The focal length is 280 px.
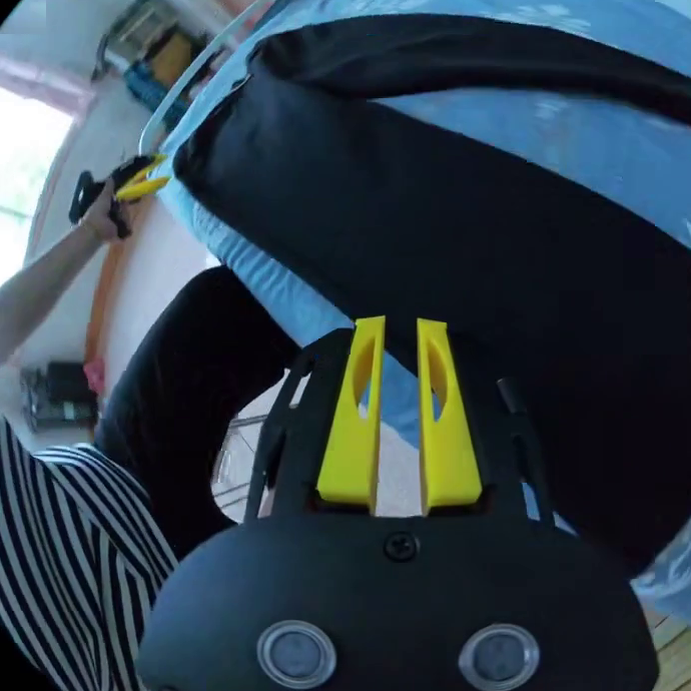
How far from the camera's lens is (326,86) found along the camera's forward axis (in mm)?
323

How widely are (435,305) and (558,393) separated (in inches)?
5.32

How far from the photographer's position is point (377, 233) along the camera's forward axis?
0.28 meters

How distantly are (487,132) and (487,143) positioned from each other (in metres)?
0.02

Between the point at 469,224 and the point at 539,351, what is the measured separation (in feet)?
0.45

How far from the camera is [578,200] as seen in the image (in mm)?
179

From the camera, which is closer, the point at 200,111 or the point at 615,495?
the point at 615,495

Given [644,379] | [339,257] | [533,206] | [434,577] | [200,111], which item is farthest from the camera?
[200,111]

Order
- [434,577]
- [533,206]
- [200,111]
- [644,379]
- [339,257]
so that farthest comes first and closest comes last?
[200,111]
[339,257]
[533,206]
[644,379]
[434,577]

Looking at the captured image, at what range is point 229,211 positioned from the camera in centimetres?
39.8

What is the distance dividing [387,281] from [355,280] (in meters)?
0.04

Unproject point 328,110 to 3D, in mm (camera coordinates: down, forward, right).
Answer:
(-331, 319, -40)

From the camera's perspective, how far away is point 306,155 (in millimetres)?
332

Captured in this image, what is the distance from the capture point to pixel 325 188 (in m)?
0.32

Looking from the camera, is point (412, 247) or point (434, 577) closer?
point (434, 577)

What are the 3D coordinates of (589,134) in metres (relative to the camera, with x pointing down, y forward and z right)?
(-0.228, 0.167, 0.248)

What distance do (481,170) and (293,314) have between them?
0.860 feet

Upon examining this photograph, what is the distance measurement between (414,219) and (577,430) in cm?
25.3

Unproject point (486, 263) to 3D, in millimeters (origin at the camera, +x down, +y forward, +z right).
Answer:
(-74, 224, 125)

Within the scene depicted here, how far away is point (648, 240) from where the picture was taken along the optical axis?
14.2 cm

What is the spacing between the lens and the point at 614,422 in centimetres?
15.7

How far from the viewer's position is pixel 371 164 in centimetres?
29.1

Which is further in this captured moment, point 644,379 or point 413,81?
point 413,81
